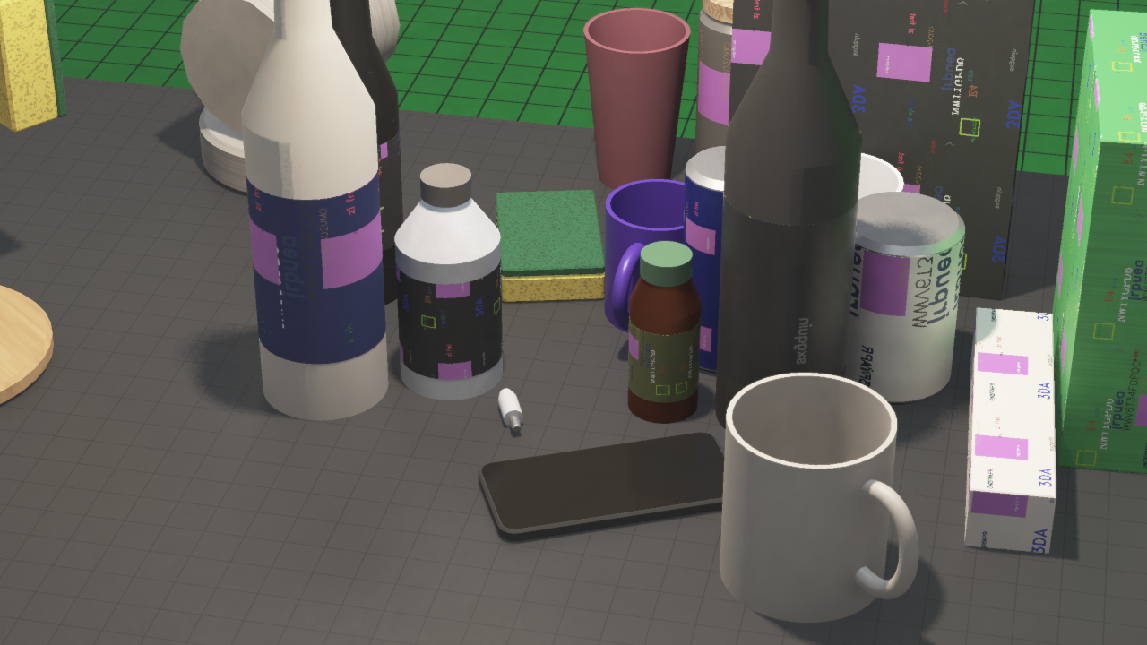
* **Euclidean the mug at column 812, row 512–the box at column 1011, row 432:** 0.18 meters
* **the phone at column 604, row 485 z distance from camera:** 1.37 meters
* **farther of the bottle at column 664, row 336 and the spot at column 705, row 74:** the spot at column 705, row 74
* **measured depth of the mug at column 812, row 512:** 1.24 meters
* **the bottle at column 664, row 336 ↔ the phone at column 604, row 485 distance:** 0.10 meters
* **the box at column 1011, row 432 depth:** 1.36 meters
